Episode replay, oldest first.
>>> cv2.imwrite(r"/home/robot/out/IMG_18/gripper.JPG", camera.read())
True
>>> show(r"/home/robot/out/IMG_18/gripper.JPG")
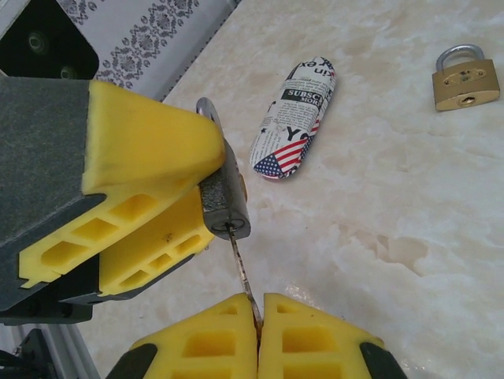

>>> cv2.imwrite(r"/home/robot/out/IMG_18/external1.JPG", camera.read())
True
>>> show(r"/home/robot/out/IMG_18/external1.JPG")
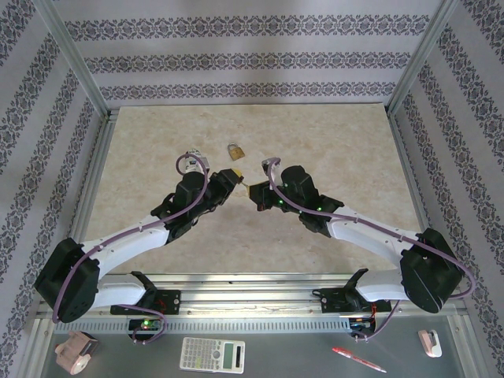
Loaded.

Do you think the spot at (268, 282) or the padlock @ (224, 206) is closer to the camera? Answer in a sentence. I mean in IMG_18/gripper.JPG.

Between the spot at (268, 282) and the padlock @ (224, 206), the one that comes first in depth is the padlock @ (224, 206).

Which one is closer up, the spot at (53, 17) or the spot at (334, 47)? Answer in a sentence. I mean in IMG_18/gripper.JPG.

Of the spot at (53, 17) and the spot at (334, 47), the lower depth value goes to the spot at (53, 17).

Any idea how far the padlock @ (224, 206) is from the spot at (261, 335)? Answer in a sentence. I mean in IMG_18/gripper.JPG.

Going straight from the padlock @ (224, 206) to the spot at (261, 335) covers 36 millimetres.

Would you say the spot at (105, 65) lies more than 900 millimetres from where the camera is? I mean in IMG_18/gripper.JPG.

nope

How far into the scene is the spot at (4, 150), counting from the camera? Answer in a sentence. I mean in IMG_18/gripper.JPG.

The picture puts the spot at (4, 150) at a depth of 79 millimetres.

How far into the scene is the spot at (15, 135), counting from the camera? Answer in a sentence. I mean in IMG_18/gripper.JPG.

The camera sees the spot at (15, 135) at a depth of 81 millimetres.

